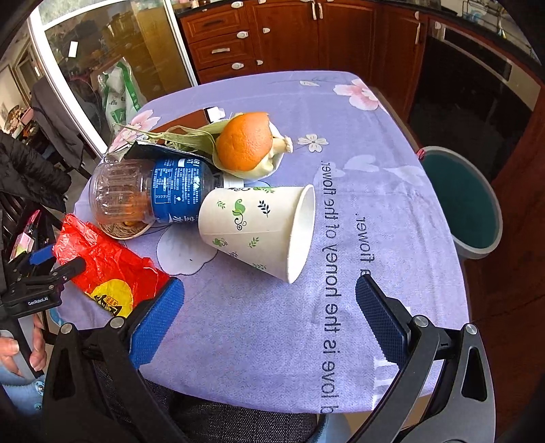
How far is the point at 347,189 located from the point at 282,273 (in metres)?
0.129

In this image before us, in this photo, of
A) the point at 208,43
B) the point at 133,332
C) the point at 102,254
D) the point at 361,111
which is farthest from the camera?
the point at 208,43

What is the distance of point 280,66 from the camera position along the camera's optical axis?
1108 millimetres

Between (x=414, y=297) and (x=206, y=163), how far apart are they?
0.235 m

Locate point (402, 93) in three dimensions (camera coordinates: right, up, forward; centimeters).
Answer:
(72.3, 68.8, 81.4)

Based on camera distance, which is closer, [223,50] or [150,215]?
[150,215]

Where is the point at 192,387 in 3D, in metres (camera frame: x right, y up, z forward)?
(-0.066, -0.145, 0.129)

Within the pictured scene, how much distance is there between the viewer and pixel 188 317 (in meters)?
0.167

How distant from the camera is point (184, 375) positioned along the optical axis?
136mm

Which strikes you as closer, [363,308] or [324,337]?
[363,308]

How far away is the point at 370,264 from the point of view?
17.2 cm

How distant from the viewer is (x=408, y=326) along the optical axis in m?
0.063

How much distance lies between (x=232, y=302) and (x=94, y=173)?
185 mm

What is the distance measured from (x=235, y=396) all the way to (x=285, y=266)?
0.389 feet

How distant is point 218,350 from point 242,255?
88 millimetres

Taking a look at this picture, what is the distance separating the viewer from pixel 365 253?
17.7 cm

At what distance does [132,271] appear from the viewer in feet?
0.622

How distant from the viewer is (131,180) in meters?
0.159

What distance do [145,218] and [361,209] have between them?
217 millimetres

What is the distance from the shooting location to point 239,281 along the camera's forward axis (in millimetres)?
181

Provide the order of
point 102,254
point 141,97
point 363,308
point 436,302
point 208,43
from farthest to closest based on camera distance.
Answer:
point 208,43, point 141,97, point 102,254, point 436,302, point 363,308

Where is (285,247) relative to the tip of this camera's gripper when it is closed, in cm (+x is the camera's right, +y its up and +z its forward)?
(0.9, 1.9, 0.1)

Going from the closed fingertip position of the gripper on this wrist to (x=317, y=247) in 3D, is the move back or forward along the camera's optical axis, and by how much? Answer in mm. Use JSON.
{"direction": "forward", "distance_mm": 59}

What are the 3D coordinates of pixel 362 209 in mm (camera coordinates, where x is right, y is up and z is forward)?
(96, 10, 202)

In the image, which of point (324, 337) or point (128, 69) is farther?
point (128, 69)

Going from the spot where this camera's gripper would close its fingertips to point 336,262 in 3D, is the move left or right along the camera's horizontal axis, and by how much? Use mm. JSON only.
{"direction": "right", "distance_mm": 59}

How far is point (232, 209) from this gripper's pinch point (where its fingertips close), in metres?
0.057
